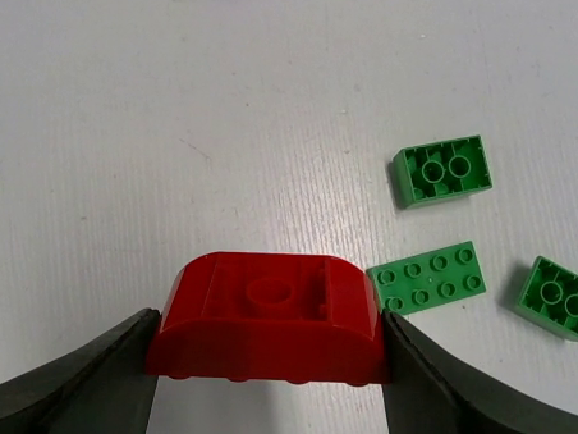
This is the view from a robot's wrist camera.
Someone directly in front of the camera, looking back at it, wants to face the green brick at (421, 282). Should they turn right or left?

left

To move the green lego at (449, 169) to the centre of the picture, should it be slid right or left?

left

